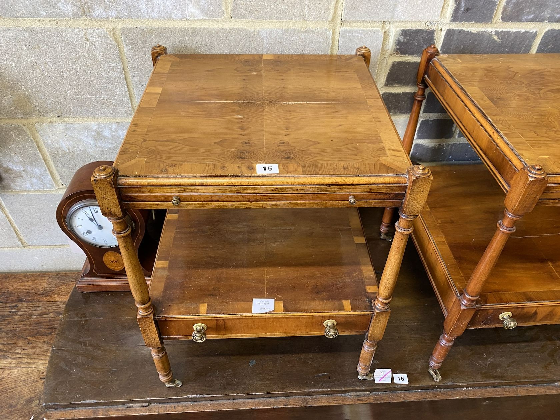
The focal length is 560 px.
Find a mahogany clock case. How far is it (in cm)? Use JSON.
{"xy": [109, 257], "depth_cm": 106.8}
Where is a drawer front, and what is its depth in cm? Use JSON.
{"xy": [265, 199], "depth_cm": 76.0}
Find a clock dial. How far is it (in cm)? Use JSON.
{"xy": [90, 224], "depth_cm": 101.2}
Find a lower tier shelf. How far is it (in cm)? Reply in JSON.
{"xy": [262, 270], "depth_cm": 94.4}
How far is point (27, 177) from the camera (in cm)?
116.8
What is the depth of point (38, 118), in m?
1.086
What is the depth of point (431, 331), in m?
1.052
